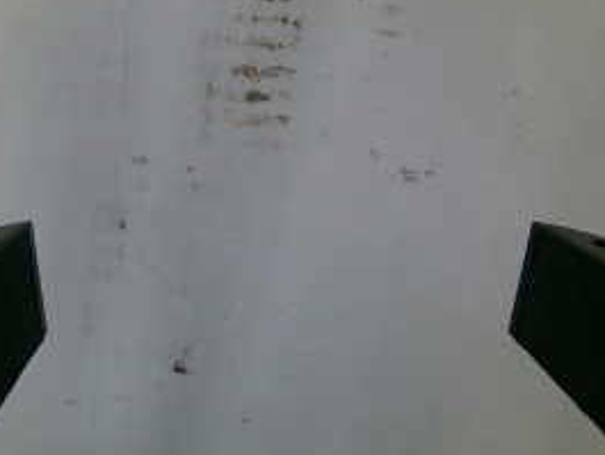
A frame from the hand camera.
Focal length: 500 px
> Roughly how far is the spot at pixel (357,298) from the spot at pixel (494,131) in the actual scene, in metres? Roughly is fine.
It's about 0.10 metres.
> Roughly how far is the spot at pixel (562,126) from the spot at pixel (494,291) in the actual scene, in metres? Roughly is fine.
It's about 0.08 metres.
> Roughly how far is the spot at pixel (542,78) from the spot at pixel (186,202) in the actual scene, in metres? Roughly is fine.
It's about 0.17 metres.
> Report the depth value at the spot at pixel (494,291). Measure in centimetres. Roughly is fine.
It's about 26 centimetres away.
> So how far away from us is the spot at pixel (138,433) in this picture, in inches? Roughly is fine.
It's roughly 9 inches from the lens.
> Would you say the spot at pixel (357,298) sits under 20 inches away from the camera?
yes
